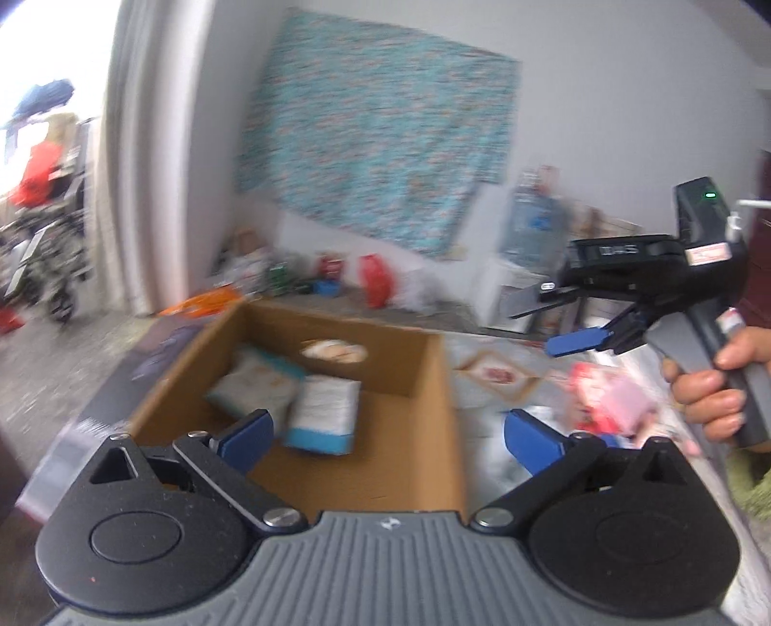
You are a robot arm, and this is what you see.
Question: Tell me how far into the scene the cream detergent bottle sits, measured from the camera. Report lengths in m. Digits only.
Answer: Not in the image

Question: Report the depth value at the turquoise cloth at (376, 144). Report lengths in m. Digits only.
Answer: 1.64

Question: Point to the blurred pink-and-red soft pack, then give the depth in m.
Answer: (607, 395), 0.53 meters

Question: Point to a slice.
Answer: Not visible

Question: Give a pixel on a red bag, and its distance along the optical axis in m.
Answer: (376, 279), 1.80 meters

